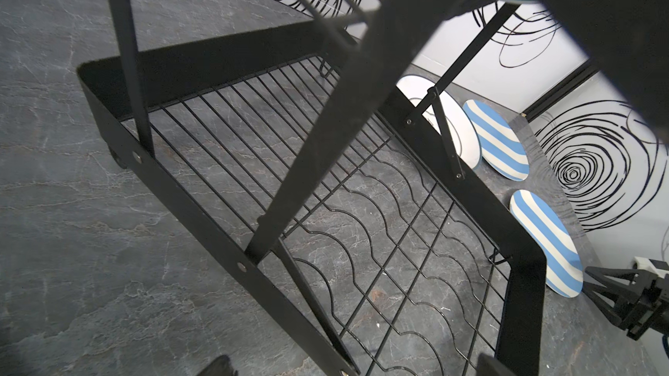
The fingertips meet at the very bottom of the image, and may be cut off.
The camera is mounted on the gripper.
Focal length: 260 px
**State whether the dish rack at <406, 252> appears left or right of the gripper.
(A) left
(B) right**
B

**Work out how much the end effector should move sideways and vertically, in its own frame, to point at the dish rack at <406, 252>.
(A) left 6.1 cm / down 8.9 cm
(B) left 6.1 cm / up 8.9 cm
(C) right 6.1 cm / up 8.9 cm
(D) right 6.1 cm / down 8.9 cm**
D

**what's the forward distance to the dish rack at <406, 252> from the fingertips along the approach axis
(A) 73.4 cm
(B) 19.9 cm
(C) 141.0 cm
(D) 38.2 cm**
B

